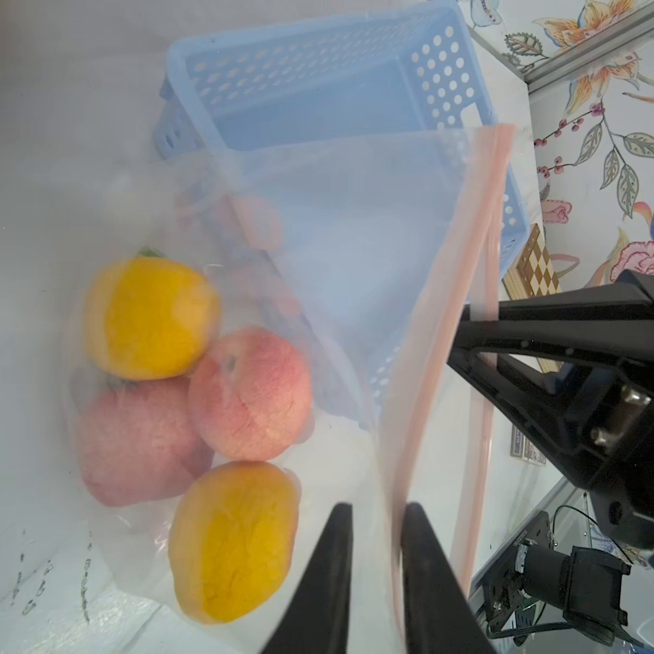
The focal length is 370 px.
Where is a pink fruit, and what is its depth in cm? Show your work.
Location: (249, 385)
Edge pixels: (200, 362), (304, 429)
Size in the image = √((304 − 200)² + (429 − 362)²) = 124 px
True size ≈ 5.5 cm
Depth = focal length × true size / size in the image = 370 × 5.5 / 124 = 16.4 cm
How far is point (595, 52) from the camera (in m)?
0.676
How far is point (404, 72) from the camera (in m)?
0.421
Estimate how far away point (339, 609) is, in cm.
6.4
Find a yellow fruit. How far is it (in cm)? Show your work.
Location: (151, 303)
Edge pixels: (84, 313), (216, 325)
Size in the image = √((216 − 84)² + (325 − 313)²) = 133 px
True size ≈ 5.8 cm
Depth = focal length × true size / size in the image = 370 × 5.8 / 133 = 16.1 cm
